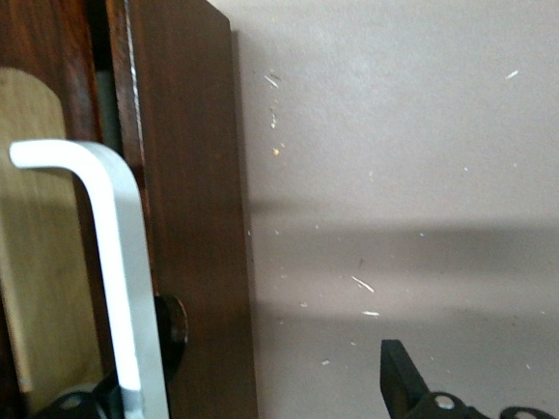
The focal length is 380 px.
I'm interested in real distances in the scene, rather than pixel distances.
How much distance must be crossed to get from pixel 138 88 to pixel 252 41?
12.0cm

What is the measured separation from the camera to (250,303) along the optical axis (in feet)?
0.89

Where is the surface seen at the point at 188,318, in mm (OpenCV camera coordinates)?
(-42, 51, 173)

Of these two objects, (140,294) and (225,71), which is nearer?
(140,294)

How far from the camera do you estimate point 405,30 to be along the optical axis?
0.22 metres

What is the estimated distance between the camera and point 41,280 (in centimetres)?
11.9

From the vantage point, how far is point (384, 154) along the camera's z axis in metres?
0.23

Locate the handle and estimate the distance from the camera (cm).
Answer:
[121,275], 10.8 cm

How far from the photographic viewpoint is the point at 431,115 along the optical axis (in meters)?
0.22

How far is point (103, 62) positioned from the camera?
5.75 inches

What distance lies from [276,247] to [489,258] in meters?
0.14

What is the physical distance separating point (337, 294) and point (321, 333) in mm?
32

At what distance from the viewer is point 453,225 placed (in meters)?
0.23

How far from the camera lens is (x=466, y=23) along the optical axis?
0.687ft

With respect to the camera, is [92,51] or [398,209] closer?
[92,51]

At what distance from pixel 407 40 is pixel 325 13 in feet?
0.17

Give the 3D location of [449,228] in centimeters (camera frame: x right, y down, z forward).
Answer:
(10.5, 1.2, 22.8)

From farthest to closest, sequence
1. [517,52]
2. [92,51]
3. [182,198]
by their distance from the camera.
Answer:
[517,52]
[182,198]
[92,51]
